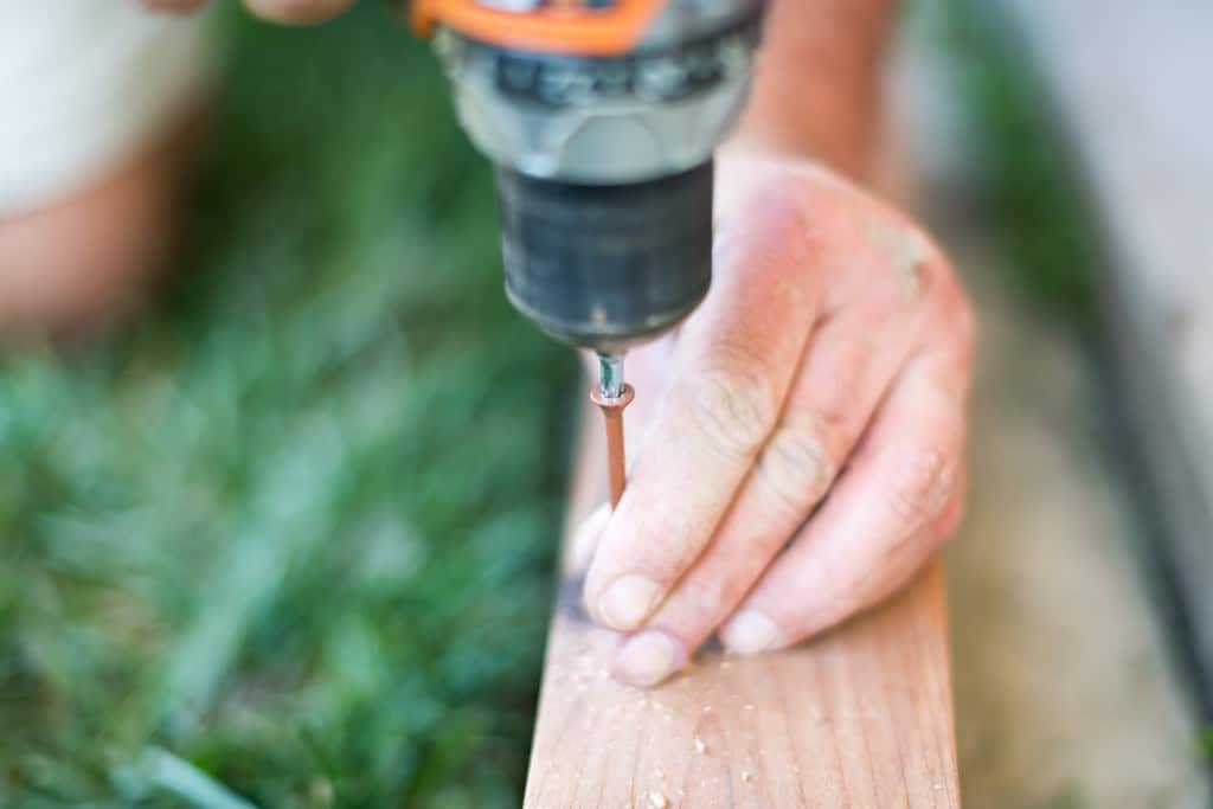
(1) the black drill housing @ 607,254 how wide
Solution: The black drill housing @ 607,254: about 43 mm.
